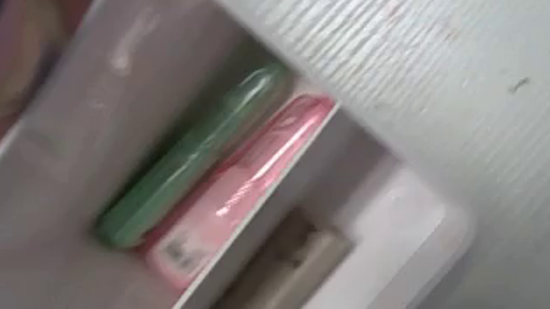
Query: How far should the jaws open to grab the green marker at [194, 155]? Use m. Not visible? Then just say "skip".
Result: 0.014
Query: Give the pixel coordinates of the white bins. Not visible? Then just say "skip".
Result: [429, 232]
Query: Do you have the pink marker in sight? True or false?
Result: True
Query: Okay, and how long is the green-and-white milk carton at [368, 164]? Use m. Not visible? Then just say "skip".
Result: skip
